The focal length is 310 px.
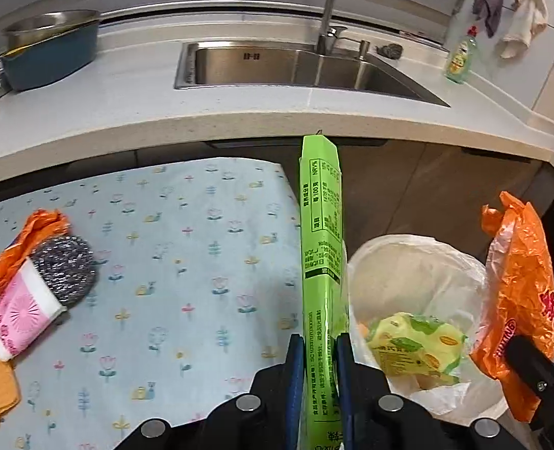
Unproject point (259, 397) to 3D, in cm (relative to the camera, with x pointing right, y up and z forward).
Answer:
(-0.6, -4.5, 7.4)

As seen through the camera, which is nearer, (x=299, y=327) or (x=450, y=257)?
(x=299, y=327)

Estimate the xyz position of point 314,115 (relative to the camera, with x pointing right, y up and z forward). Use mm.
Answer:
(51, 161, 438)

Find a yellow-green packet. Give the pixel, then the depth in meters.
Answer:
(413, 343), 0.366 meters

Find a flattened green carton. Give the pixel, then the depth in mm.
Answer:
[321, 256], 125 mm

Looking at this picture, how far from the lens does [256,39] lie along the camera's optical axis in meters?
0.820

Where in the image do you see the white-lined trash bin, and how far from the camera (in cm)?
(421, 256), 38.9 cm

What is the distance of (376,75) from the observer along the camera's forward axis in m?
0.803

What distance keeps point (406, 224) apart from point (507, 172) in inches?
13.13

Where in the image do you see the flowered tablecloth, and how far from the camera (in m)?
[166, 261], 0.298 m

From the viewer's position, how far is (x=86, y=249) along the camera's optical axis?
264mm

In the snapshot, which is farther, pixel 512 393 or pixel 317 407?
pixel 512 393

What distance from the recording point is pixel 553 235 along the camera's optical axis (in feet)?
2.164

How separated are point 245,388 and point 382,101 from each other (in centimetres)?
50.8

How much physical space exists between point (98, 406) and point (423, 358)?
0.357 m

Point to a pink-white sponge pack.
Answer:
(20, 320)

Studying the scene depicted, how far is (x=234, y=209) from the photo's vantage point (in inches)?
14.16

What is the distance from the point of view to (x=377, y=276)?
0.404 meters

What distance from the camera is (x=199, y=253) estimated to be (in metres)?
0.308

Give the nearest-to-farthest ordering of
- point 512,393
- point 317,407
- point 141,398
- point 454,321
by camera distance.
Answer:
point 317,407
point 512,393
point 141,398
point 454,321

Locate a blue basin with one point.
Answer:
(51,50)

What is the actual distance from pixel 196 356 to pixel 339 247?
0.536 ft

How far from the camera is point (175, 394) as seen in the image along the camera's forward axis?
0.672ft
